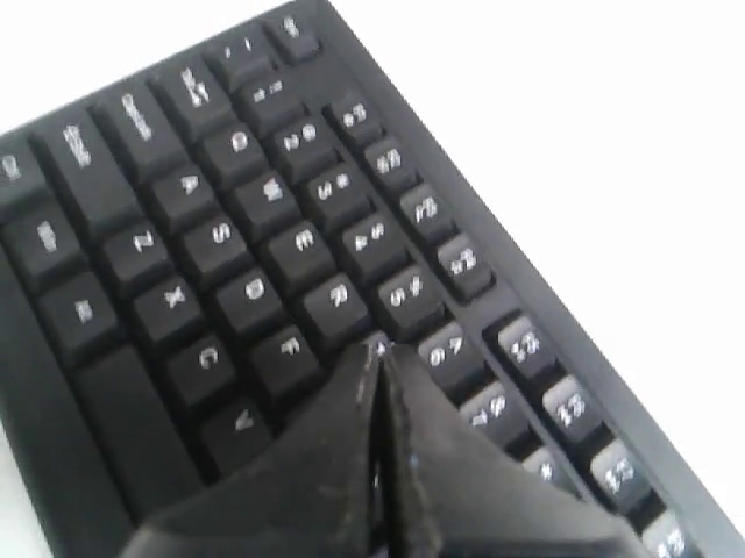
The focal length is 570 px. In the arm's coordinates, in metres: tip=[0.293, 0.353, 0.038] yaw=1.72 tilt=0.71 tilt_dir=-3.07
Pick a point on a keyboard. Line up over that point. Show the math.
Keyboard: pixel (241, 212)
Where the gripper would land: (367, 426)
Error right in the picture: about -0.037 m
Error up in the picture: about 0.058 m
Picture right, in the arm's axes = (cos(yaw), sin(yaw)) = (cos(1.72), sin(1.72)) = (-0.149, 0.989)
Picture up, in the arm's axes = (-sin(yaw), cos(yaw)) = (-0.989, -0.149)
Move = error right * picture right + error up * picture up = -0.037 * (-0.149, 0.989) + 0.058 * (-0.989, -0.149) = (-0.052, -0.045) m
New position = tip + move = (0.293, 0.353) + (-0.052, -0.045) = (0.241, 0.308) m
Distance to move = sqrt((-0.052)^2 + (-0.045)^2) = 0.069 m
Lined up before moving (within 0.02 m)? 0.069 >= 0.02, so no
